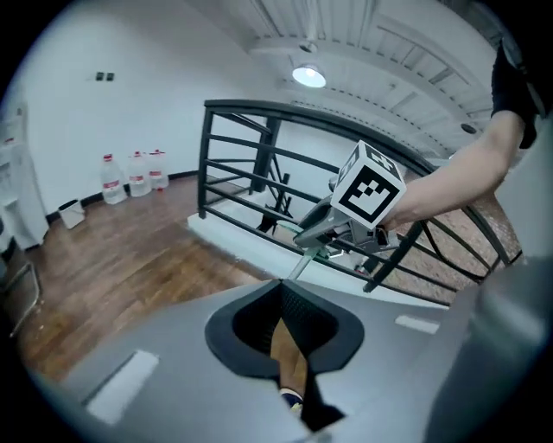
1. Which is the far one, point <232, 273> or point <250, 218>?
A: point <250, 218> B: point <232, 273>
A
2. what's the gap in depth from point <379, 244> to point <259, 163>
A: 5.34 m B: 2.71 m C: 0.70 m D: 1.38 m
D
3. Estimate the camera's range to point <262, 196>.
A: 3.23 m B: 1.80 m
B
4. What's the camera's distance to point <320, 152>?
A: 4.29 m B: 1.00 m C: 8.85 m D: 2.08 m
A
